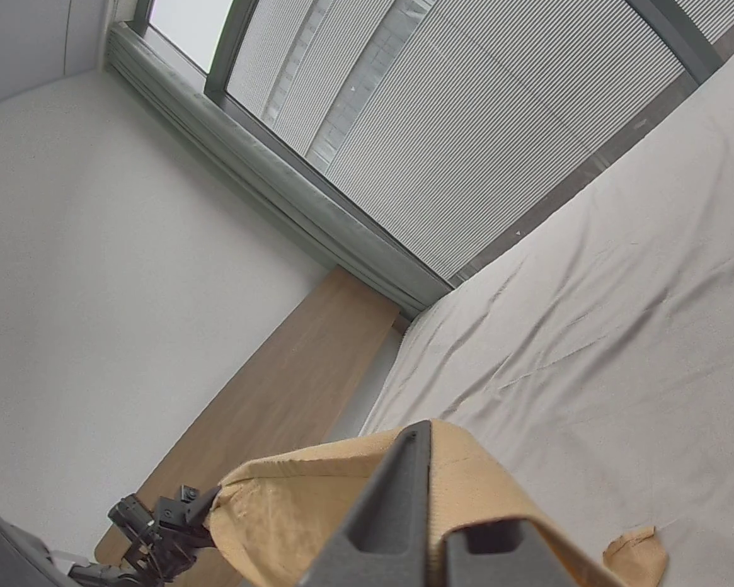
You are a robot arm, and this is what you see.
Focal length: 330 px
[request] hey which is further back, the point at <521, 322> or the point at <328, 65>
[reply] point at <328, 65>
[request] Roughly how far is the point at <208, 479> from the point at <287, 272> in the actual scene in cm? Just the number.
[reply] 91.6
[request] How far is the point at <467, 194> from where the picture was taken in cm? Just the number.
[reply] 129.6
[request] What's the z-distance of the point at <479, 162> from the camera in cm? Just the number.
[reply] 118.5
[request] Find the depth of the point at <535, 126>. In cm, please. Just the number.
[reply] 99.7
